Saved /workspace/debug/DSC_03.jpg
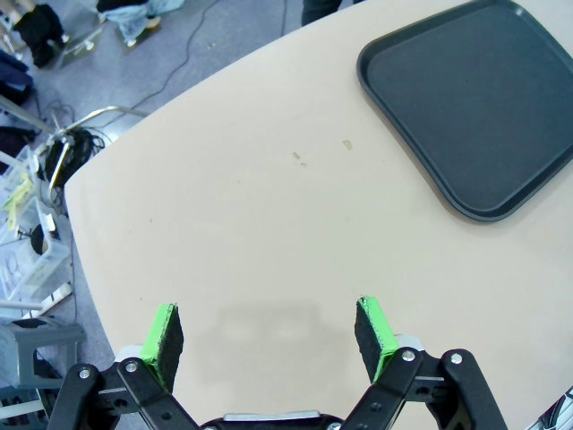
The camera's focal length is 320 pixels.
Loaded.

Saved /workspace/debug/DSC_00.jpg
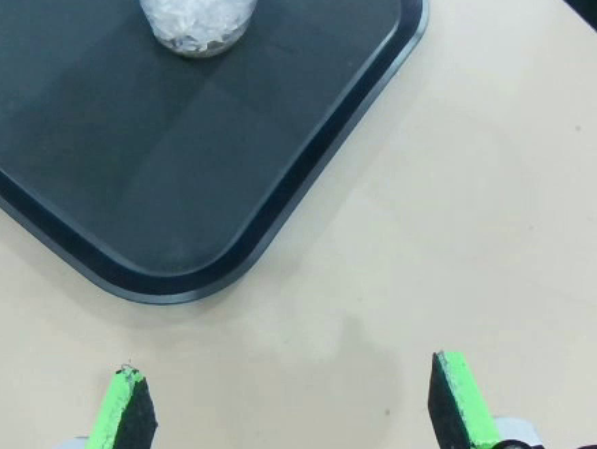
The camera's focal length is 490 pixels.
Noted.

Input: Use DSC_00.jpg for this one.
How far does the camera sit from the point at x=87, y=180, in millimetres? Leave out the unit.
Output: 238
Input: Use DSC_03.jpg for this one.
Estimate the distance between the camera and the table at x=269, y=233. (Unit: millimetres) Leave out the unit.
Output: 336
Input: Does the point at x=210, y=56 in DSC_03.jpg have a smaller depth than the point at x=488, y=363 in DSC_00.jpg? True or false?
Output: false
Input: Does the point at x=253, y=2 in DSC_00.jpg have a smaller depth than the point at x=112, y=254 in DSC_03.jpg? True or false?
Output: true
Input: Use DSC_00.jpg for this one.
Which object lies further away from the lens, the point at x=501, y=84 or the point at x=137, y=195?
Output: point at x=501, y=84
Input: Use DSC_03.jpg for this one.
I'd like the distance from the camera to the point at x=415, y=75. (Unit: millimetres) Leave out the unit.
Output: 341
